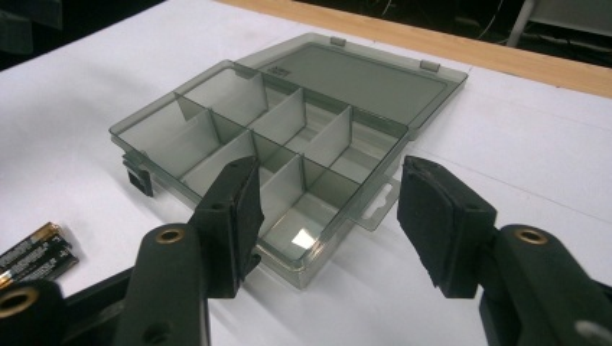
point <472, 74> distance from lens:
33 cm.
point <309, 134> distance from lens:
28 cm.
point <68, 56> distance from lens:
43 cm.
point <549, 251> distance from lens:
6 cm.
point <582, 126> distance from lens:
27 cm.
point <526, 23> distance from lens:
131 cm.
